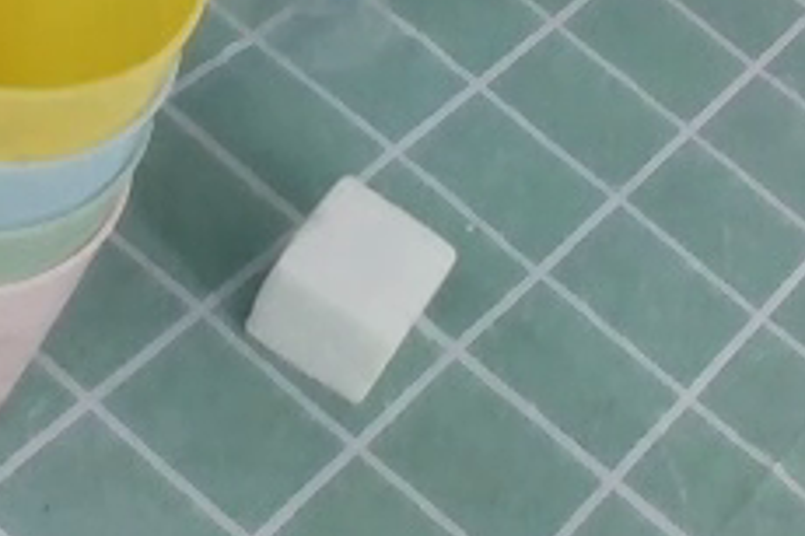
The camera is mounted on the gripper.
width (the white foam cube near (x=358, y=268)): 1.3in
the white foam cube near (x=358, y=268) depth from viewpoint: 19.2in
